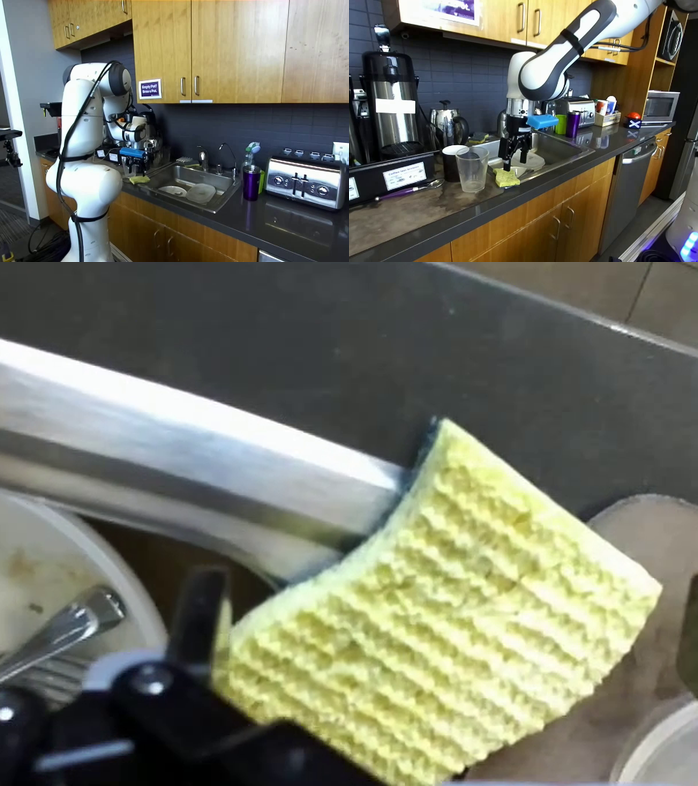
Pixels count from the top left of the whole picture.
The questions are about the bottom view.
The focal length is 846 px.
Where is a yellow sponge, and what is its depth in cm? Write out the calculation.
Pixel: (436, 619)
Opposite edges: (353, 551), (533, 733)
Span in the image = √((533 − 353)² + (733 − 551)²) = 256 px
Real span ≈ 6.5 cm
Distance from the camera = focal length × real span ÷ span in the image = 846 × 6.5 ÷ 256 = 21.5 cm
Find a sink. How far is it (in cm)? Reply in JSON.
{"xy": [27, 415], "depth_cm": 19.6}
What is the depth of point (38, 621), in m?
0.341
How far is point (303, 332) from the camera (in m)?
0.202
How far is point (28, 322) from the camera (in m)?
0.194
